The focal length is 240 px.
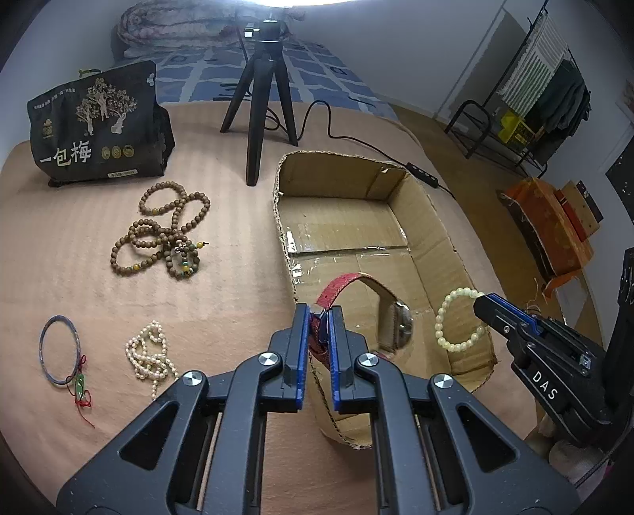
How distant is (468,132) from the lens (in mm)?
1846

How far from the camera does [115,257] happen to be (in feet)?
0.61

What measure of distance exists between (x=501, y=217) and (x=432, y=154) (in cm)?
57.6

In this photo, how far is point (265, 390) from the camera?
6.5cm

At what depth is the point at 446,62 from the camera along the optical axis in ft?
4.06

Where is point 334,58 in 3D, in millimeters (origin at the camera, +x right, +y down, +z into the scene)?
(76, -880, 865)

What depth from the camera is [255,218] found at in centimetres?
26.2

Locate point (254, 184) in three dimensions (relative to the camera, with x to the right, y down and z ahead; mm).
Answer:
(-79, -81, 288)

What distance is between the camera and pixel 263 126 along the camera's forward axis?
259 millimetres

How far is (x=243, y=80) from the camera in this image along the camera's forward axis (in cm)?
25.1

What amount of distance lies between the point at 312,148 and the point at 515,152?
7.221 feet

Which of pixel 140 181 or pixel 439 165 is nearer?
pixel 140 181

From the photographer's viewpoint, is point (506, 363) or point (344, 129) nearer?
point (506, 363)

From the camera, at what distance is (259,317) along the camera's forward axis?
0.671ft

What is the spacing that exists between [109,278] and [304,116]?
411mm

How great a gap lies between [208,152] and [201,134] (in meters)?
0.05

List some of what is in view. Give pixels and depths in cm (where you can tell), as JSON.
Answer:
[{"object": "red-strapped watch", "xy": [390, 317]}, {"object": "pale bead bracelet", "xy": [460, 321]}, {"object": "brown blanket", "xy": [238, 246], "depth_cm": 23.6}, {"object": "open cardboard box", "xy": [432, 222], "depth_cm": 25.9}, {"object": "thin bangle", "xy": [60, 345]}, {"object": "black bag", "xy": [95, 127]}]
